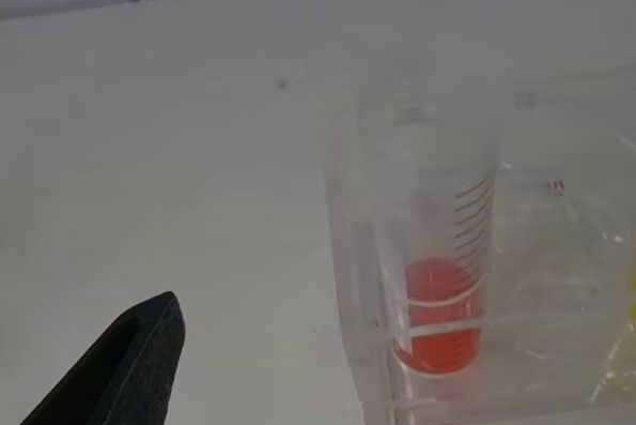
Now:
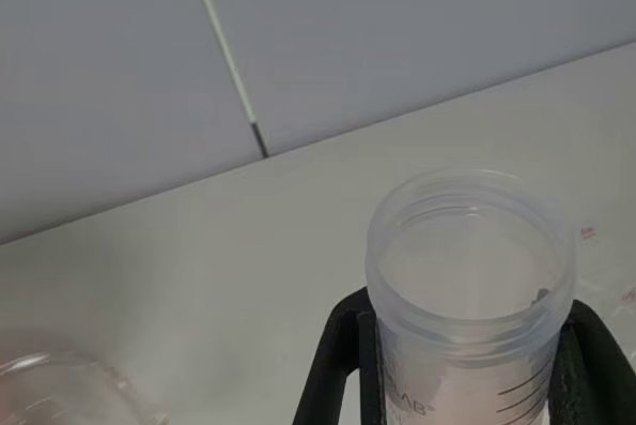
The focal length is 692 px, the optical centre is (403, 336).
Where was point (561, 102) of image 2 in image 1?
out of view
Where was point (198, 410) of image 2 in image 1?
out of view
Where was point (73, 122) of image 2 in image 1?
out of view
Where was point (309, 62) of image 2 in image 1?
out of view
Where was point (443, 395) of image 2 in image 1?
moved
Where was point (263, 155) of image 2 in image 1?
out of view
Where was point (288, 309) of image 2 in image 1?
[86, 178]
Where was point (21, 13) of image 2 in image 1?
out of view
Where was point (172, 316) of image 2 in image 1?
out of view
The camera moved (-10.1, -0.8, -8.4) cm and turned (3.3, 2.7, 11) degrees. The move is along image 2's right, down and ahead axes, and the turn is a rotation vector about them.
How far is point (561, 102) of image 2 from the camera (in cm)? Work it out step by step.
Match in image 1: out of view, so can't triangulate
Depth ≈ 44.1 cm
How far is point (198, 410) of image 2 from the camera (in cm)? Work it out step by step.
Match in image 1: out of view, so can't triangulate
Depth ≈ 36.1 cm
